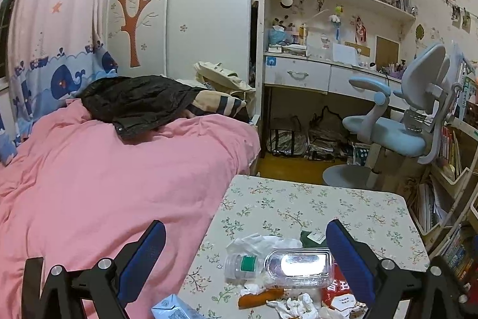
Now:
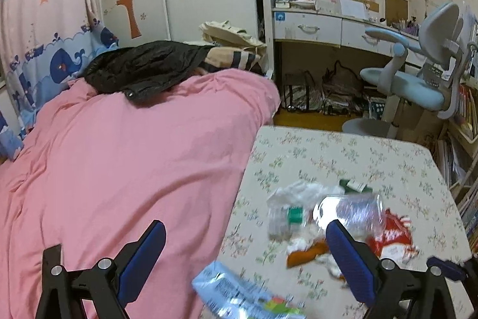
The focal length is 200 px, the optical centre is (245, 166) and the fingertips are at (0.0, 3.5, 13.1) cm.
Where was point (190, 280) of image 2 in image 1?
[151, 307]
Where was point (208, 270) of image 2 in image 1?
[166, 301]
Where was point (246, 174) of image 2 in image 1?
[214, 220]
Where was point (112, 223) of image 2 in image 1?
[91, 247]
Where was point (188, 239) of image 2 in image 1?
[154, 273]
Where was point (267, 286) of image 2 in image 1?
out of view
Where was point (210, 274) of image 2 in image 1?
[167, 304]
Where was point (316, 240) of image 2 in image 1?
[268, 287]
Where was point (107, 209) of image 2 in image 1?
[87, 233]
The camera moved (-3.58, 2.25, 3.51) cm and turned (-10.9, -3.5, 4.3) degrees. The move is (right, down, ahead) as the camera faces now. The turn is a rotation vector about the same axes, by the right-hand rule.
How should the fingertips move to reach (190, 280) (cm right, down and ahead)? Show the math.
Same point in image 1: (151, 307)
Lens distortion: too large to triangulate
Estimated depth ≈ 21.4 cm
Right of the camera ≈ -6.8 cm
Down from the camera ≈ 14.4 cm
From the fingertips = (right, down, depth) − fingertips = (-6.8, 14.4, 21.4) − (0.0, 3.5, 13.1) = (-6.8, 10.9, 8.3) cm
Would the fingertips close on that exact spot? no
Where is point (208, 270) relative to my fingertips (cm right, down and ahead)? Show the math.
Same point in image 1: (166, 301)
Lens distortion: too large to triangulate
Estimated depth ≈ 20.0 cm
Right of the camera ≈ -4.1 cm
Down from the camera ≈ 11.7 cm
From the fingertips = (right, down, depth) − fingertips = (-4.1, 11.7, 20.0) − (0.0, 3.5, 13.1) = (-4.1, 8.2, 6.9) cm
Would the fingertips close on that exact spot? no
